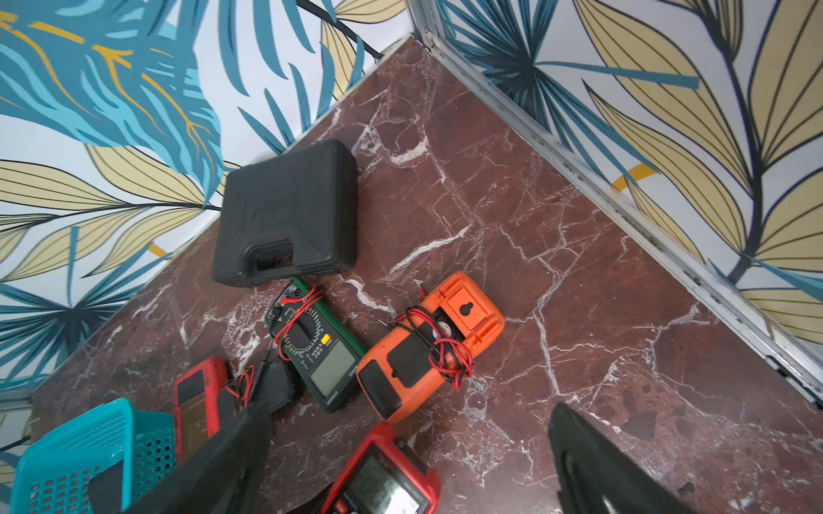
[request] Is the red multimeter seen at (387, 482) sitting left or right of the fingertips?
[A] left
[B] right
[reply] A
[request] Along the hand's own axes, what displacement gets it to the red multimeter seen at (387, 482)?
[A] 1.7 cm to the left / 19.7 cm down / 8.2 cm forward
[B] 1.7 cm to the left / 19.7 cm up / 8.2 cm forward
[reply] A
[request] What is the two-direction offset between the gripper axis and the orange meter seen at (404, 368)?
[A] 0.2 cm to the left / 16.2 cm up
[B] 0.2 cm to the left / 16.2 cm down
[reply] B
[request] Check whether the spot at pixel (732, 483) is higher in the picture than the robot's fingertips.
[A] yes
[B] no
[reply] B
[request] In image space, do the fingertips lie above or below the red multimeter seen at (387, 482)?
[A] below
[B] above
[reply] B
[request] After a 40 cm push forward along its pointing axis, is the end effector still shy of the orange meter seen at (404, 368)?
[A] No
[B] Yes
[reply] A
